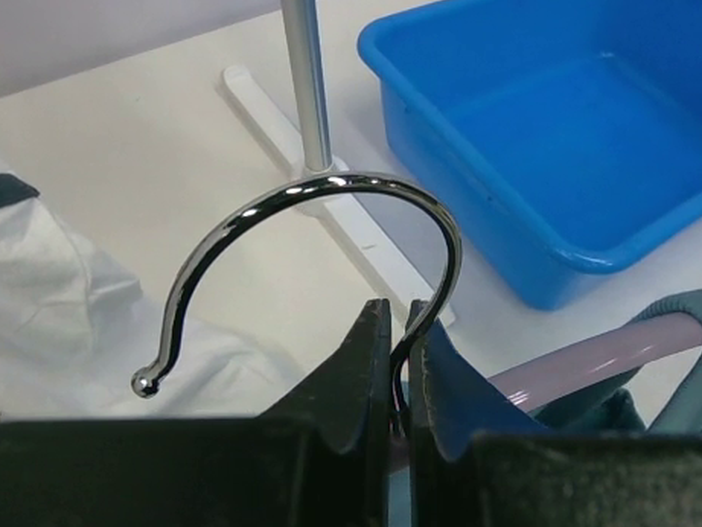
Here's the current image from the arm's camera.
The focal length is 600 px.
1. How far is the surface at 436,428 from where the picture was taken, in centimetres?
About 7.3 centimetres from the camera.
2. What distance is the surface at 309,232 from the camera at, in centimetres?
About 54.8 centimetres.
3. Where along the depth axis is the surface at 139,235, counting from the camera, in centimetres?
Close to 54.3 centimetres.
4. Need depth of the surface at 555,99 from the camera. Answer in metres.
Maybe 0.656 metres.
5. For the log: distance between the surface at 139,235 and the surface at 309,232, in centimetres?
About 15.1 centimetres.
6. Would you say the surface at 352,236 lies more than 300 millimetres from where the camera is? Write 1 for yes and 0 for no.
1
